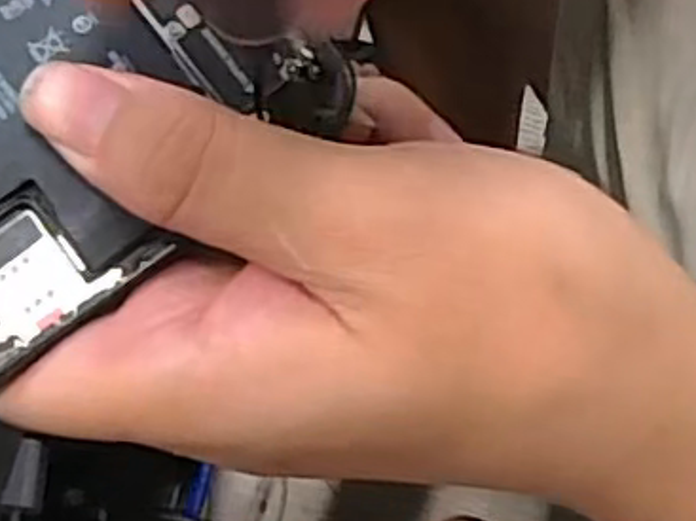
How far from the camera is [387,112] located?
8.43 inches

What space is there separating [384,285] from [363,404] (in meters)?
0.02

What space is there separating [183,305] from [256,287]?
0.01 metres

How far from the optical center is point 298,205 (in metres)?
0.17

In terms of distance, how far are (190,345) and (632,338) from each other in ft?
0.24

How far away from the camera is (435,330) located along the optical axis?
0.564ft

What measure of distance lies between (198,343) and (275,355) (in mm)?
14

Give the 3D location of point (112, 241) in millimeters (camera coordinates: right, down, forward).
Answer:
(-43, -3, 194)

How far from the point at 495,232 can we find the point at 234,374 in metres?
0.05

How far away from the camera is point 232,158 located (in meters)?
0.18

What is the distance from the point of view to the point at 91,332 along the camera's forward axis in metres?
0.19

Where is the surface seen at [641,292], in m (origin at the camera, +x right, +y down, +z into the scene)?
(0.050, 0.006, 0.183)

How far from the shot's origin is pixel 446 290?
0.563 ft

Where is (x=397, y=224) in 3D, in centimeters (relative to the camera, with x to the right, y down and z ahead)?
(0.8, -0.6, 17.1)

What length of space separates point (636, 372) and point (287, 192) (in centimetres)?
6.6

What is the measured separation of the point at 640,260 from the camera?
18.4cm

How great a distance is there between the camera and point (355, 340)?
17.4 cm

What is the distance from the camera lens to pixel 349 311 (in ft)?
0.57
